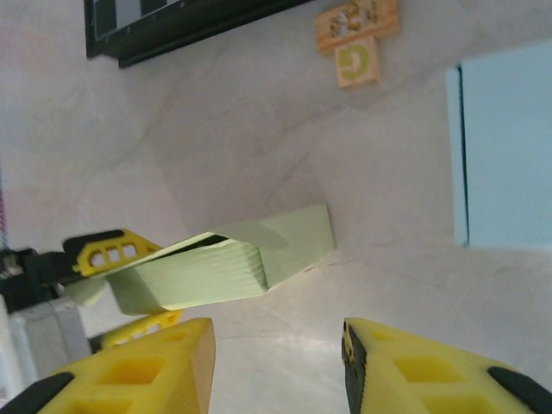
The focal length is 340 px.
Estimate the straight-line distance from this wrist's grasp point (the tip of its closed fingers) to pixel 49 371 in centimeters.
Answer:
11.2

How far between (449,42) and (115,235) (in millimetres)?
260

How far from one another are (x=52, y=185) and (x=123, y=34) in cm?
30.8

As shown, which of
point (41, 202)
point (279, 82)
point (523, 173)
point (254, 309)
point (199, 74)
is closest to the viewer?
point (523, 173)

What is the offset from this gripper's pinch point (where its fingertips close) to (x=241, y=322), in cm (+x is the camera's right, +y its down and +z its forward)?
(-3.2, 7.8, 24.4)

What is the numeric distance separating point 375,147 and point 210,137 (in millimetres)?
168

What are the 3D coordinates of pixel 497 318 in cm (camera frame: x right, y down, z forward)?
(14.6, 7.2, 21.7)

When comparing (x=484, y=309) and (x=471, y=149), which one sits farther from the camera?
(x=484, y=309)

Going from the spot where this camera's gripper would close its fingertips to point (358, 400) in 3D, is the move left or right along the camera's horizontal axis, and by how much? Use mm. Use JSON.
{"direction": "right", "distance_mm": 18}

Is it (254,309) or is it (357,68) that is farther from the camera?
(254,309)

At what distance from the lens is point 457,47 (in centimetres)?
22.1

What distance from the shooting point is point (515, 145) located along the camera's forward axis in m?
0.173

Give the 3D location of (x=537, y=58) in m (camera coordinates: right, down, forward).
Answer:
(0.131, -0.074, 0.166)

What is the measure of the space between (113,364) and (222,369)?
317 mm

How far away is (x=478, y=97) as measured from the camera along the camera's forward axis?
0.592 ft

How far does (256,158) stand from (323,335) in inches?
6.57

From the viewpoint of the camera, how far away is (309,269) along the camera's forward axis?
291mm

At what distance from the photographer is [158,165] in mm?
391

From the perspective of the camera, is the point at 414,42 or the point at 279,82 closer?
the point at 414,42

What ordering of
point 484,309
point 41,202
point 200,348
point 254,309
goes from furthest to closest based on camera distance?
point 41,202 > point 254,309 > point 484,309 > point 200,348

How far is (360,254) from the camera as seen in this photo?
26.5 centimetres

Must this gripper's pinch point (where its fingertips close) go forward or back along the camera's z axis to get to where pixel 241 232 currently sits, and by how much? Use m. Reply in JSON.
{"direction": "forward", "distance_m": 0.082}

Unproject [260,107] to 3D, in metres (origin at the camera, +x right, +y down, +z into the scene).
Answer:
(-0.011, -0.092, 0.309)

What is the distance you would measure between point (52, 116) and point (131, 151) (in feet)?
0.702

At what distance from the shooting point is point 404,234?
0.807 ft

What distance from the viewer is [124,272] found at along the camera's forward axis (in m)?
0.247

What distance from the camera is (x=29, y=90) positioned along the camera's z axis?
561mm
